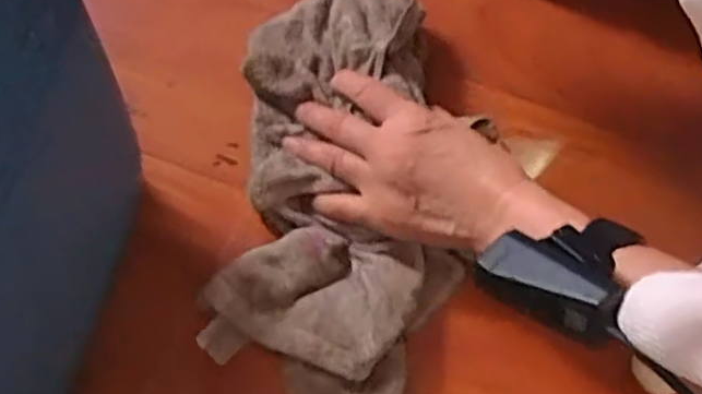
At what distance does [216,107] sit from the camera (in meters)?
0.533

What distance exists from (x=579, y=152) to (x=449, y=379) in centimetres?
17.9

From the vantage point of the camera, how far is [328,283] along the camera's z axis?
19.07 inches

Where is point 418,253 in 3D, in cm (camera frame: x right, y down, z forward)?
(4.4, 3.7, 49.0)

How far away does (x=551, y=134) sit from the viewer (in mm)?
520

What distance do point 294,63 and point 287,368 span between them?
0.205 meters

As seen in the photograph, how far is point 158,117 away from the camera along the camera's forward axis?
524 millimetres

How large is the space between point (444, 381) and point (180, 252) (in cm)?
18.9

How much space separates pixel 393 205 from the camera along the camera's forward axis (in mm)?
462

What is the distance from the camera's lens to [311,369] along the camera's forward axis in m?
0.466

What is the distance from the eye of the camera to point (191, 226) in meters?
0.500

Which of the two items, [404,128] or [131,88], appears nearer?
[404,128]

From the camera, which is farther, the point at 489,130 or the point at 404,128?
the point at 489,130

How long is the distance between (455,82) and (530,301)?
213 millimetres

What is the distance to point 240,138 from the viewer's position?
525mm

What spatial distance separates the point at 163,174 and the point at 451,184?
0.196 m

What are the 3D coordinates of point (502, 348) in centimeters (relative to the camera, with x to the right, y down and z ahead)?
(9.6, 9.6, 47.6)

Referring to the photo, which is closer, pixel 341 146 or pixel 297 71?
pixel 341 146

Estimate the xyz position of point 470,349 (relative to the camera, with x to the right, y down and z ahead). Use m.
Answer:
(0.076, 0.097, 0.477)

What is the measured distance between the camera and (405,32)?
1.617 feet

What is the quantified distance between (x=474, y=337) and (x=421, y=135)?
13.4 cm
